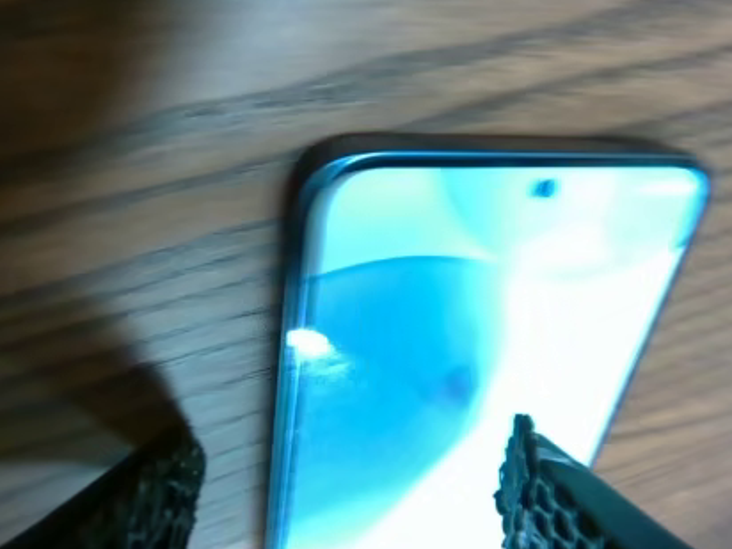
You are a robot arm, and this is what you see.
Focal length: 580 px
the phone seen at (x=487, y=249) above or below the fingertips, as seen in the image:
above
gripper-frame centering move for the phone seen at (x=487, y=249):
right 21 millimetres, up 33 millimetres
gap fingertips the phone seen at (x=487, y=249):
41 millimetres
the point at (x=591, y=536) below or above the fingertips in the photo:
below
